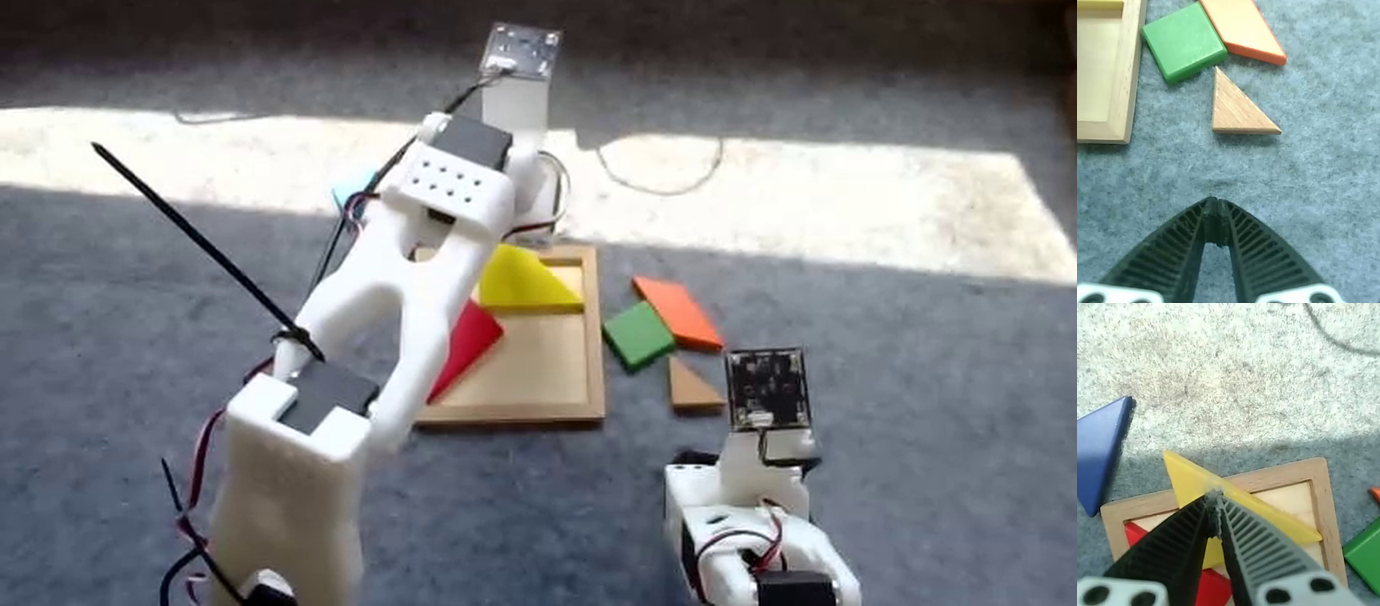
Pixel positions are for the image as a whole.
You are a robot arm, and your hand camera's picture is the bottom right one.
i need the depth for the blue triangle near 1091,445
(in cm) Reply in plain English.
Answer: The depth of the blue triangle near 1091,445 is 14.9 centimetres.
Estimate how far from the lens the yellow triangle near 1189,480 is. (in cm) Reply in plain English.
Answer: From the viewpoint of this photo, the yellow triangle near 1189,480 is 14.5 centimetres away.
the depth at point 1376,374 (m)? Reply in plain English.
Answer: From where the picture was taken, point 1376,374 is about 0.158 metres away.
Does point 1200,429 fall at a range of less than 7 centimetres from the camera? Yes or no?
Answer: no
